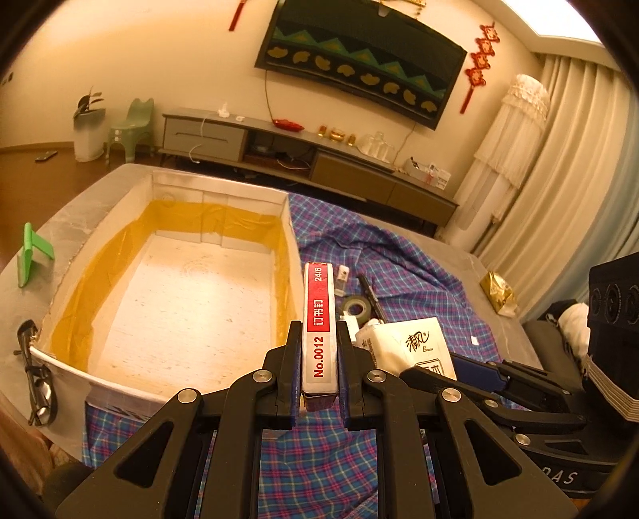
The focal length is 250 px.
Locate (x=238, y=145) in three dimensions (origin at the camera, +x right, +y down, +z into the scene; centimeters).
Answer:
(-50.8, -78.2, 142.8)

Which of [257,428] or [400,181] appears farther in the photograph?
[400,181]

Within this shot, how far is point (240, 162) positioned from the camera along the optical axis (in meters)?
1.508

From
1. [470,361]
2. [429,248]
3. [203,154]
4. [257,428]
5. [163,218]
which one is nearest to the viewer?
[257,428]

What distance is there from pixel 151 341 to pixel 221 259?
179mm

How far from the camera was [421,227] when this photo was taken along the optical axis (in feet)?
6.362

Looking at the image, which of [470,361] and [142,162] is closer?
[470,361]

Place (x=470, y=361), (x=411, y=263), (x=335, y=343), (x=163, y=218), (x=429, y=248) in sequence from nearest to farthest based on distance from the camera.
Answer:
1. (x=335, y=343)
2. (x=470, y=361)
3. (x=163, y=218)
4. (x=411, y=263)
5. (x=429, y=248)

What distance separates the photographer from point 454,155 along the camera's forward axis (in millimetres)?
1785

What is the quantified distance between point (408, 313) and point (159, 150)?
185.3cm

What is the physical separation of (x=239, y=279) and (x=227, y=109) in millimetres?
1764

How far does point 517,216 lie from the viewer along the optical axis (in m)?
1.516

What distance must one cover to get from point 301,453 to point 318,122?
6.319ft

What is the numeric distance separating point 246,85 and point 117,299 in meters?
1.818

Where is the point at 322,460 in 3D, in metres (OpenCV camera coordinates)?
(0.007, 0.203, 0.199)

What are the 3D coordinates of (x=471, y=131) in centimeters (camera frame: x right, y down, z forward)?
(137.2, -118.2, 162.7)

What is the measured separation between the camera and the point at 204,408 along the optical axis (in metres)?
0.065

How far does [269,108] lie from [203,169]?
67.2cm

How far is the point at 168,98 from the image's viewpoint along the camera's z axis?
1.370m

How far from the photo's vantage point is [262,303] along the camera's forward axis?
344 millimetres

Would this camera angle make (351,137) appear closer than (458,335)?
No

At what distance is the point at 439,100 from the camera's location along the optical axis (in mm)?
1391

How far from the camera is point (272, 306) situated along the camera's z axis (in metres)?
0.341
